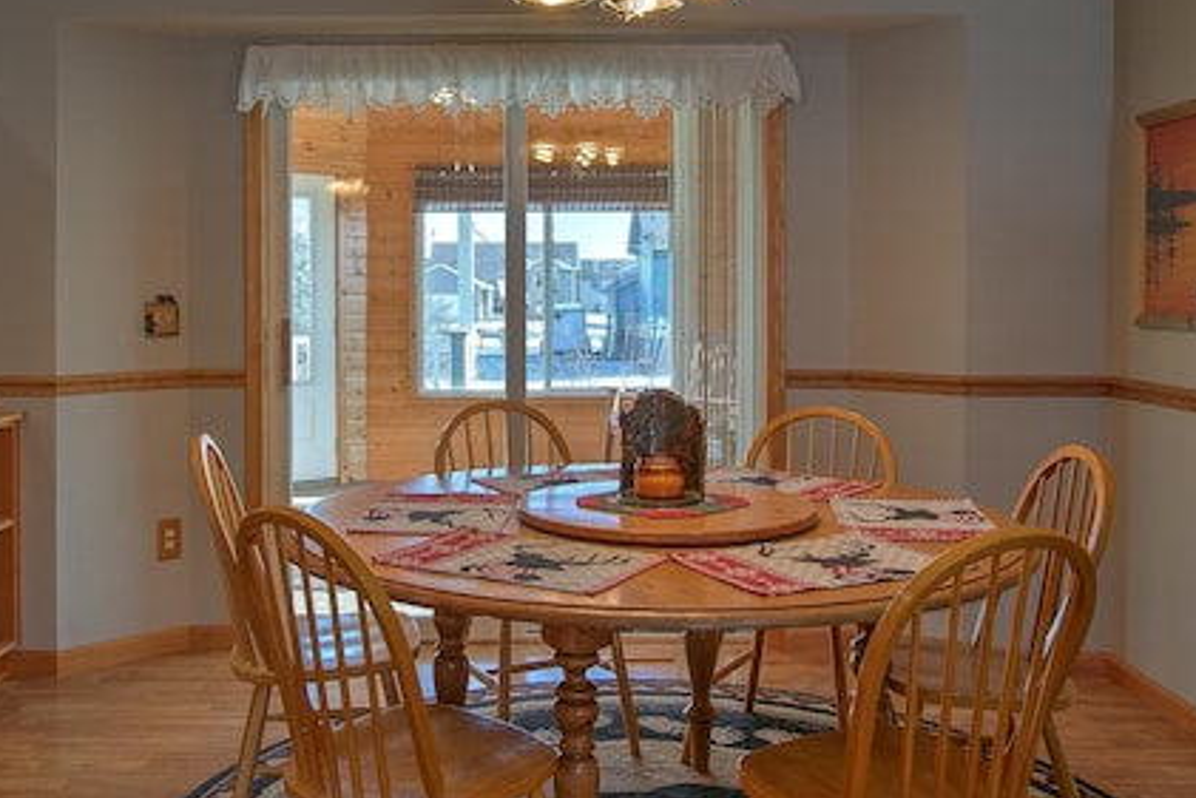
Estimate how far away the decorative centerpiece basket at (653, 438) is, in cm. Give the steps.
Opposite edges: (679, 395), (680, 496)
Physical size ≈ 21.2 cm
Size in the image = sqrt((680 - 679)^2 + (496 - 395)^2) = 101 px
Focal length ≈ 1200 px
Distance = focal length * physical size / size in the image = 1200 * 21.2 / 101 = 251.9 cm
